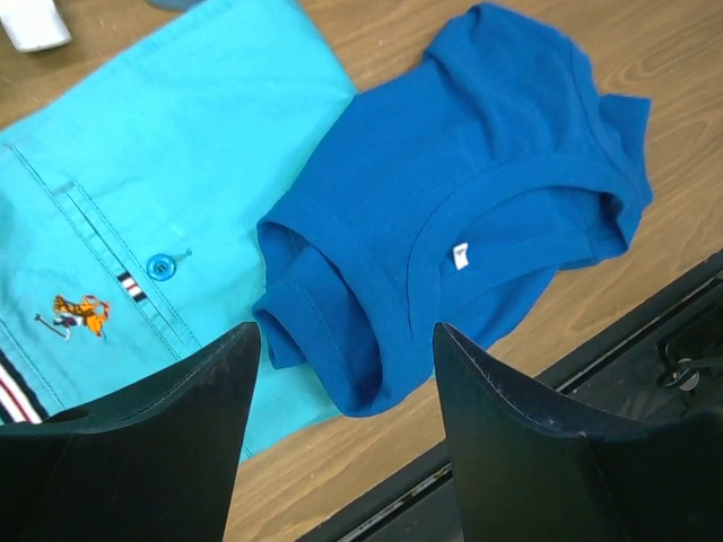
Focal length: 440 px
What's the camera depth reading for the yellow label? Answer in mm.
I can't spot any yellow label.
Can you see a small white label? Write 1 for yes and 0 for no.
1
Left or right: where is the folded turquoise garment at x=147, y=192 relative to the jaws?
Easy: left.
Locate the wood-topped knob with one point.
I don't see the wood-topped knob anywhere in the frame.
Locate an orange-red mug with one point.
I don't see the orange-red mug anywhere in the frame.
